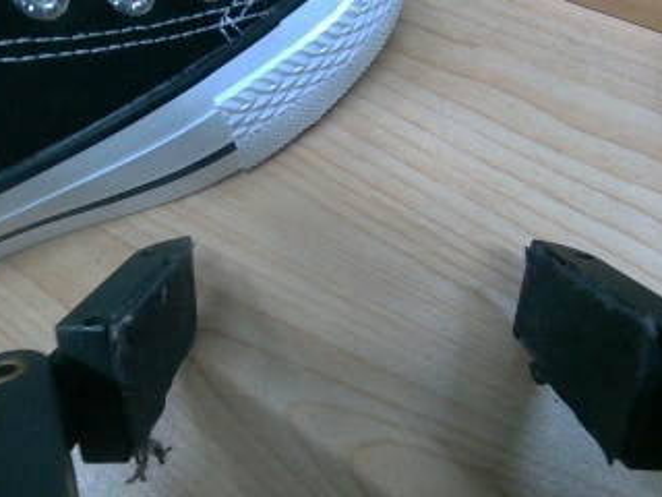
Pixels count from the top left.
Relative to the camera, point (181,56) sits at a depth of 4in.
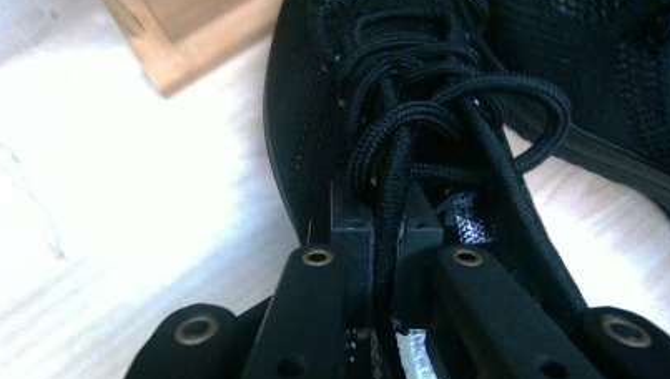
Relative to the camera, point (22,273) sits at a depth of 7in.
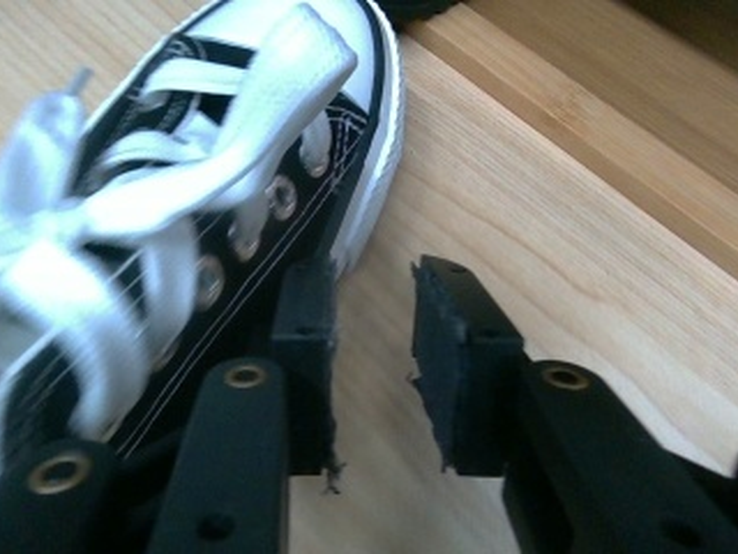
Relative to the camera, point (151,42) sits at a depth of 8in.
